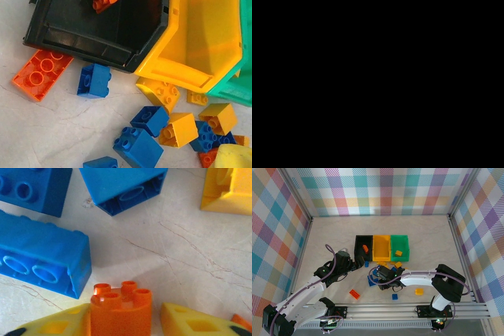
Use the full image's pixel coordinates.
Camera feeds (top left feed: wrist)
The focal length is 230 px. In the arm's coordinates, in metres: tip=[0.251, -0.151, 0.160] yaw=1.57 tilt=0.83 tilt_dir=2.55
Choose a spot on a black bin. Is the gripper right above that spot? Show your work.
Black bin: at (76, 43)
Where the gripper would land: (24, 136)
Error right in the picture ~ 0.033 m
Error up in the picture ~ 0.085 m
Picture right, in the arm's axes = (cos(yaw), sin(yaw)) = (cos(1.57), sin(1.57)) = (0.001, 1.000)
Picture up, in the arm's axes = (-sin(yaw), cos(yaw)) = (-1.000, 0.001)
Move = error right * picture right + error up * picture up = 0.033 * (0.001, 1.000) + 0.085 * (-1.000, 0.001) = (-0.085, 0.033) m
Goal = tip + move = (0.251, -0.151) + (-0.085, 0.033) = (0.166, -0.118) m
Length of the move = sqrt((-0.085)**2 + 0.033**2) = 0.091 m
Lined up (within 0.02 m)? 0.091 >= 0.02, so no
